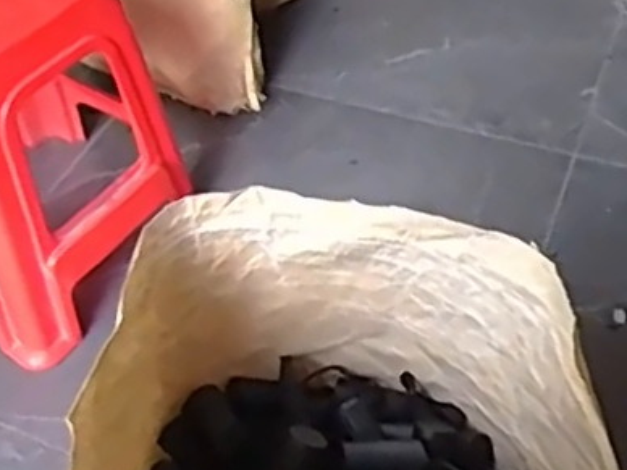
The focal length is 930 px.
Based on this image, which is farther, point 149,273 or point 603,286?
point 603,286

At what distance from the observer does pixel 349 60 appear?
1897 mm

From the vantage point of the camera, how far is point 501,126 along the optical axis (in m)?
1.764

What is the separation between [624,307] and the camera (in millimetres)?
1434

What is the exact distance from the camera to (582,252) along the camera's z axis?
1.500m

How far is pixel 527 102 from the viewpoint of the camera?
1800 mm

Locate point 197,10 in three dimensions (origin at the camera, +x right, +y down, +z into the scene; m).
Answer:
(-0.205, -0.400, 1.628)

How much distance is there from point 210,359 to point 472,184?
98.9 centimetres

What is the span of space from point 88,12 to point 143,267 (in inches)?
27.17

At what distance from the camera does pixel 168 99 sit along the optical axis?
1830 mm

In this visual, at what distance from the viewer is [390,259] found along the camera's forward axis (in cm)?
68.6

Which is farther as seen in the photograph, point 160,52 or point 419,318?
point 160,52

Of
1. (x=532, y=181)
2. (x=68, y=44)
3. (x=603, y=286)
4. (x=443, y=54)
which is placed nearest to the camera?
(x=68, y=44)

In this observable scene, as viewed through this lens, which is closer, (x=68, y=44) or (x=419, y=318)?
(x=419, y=318)

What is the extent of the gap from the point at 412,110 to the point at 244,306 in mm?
1125

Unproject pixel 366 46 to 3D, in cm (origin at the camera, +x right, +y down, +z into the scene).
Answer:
(11.0, -39.7, 194.6)

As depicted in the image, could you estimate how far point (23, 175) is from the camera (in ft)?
4.067

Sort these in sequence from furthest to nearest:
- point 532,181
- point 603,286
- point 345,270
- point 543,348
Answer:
point 532,181 → point 603,286 → point 345,270 → point 543,348

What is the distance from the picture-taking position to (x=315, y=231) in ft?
2.236

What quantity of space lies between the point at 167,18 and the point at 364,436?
3.654 feet

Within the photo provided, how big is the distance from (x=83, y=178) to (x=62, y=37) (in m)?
0.553

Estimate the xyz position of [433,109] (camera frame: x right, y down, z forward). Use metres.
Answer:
(0.233, -0.245, 1.816)

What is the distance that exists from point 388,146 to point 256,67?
295 millimetres
